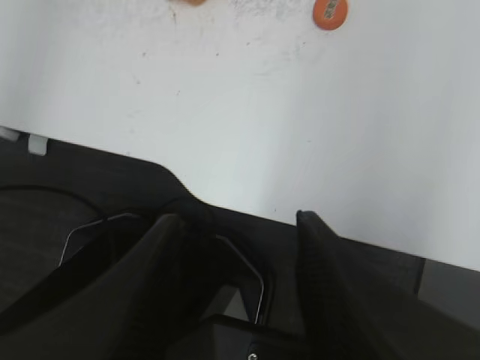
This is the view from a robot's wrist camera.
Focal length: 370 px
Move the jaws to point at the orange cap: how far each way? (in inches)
right 3.1 inches; up 2.5 inches
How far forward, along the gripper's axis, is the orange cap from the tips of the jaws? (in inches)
8.9 inches
